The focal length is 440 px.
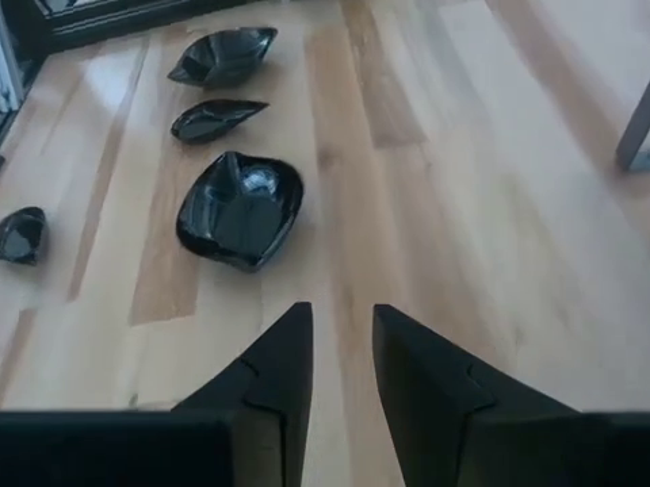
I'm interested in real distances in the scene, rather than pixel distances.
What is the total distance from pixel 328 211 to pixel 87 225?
195mm

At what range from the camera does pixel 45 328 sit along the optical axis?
0.29 meters

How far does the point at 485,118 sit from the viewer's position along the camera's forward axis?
0.33 metres

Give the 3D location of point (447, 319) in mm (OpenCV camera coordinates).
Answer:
(67, 42, 245)

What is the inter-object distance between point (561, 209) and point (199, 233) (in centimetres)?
22.5

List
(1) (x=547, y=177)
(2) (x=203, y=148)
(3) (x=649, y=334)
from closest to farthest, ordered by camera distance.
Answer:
1. (3) (x=649, y=334)
2. (1) (x=547, y=177)
3. (2) (x=203, y=148)

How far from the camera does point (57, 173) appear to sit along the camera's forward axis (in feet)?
1.27

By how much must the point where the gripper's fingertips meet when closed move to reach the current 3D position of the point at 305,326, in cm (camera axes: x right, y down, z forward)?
(-0.9, -0.2, -1.8)

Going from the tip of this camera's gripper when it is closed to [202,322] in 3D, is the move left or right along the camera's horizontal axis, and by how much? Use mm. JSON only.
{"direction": "left", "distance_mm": 81}

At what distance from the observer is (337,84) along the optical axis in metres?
0.39

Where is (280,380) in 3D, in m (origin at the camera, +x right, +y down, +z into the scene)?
(-0.007, 0.021, 0.067)

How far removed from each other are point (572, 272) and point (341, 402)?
0.14 m

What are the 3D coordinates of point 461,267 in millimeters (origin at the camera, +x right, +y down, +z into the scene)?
(79, 14, 263)

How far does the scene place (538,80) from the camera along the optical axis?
348 millimetres

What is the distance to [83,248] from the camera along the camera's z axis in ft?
1.07

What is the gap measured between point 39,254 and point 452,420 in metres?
0.35

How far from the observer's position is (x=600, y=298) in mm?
238

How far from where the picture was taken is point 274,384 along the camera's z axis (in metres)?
0.07

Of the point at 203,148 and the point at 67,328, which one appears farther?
the point at 203,148

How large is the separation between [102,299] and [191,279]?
0.07 m

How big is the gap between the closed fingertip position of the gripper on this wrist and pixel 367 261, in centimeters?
16.8

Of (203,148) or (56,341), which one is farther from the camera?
(203,148)

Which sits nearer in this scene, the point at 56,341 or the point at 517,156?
the point at 56,341

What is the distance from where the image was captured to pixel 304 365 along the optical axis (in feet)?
0.26

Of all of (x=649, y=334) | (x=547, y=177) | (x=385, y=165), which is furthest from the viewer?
(x=385, y=165)

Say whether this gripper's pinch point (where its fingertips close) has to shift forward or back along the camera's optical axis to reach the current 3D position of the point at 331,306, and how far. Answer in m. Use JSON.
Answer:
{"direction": "forward", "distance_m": 0.152}

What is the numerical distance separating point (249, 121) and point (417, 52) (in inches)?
6.41
